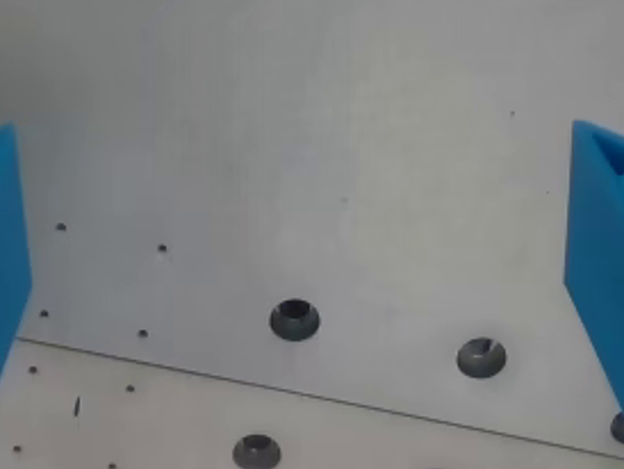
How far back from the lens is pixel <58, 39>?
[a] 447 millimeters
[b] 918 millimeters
a
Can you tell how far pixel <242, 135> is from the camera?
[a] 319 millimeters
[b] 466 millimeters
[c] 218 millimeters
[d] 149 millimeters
b
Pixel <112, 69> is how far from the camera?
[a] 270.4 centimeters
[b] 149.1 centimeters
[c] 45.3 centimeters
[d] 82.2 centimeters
c
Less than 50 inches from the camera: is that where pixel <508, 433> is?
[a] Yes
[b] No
a
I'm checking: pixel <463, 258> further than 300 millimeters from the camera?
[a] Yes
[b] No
a
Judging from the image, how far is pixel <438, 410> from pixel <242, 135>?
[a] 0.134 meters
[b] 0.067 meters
a
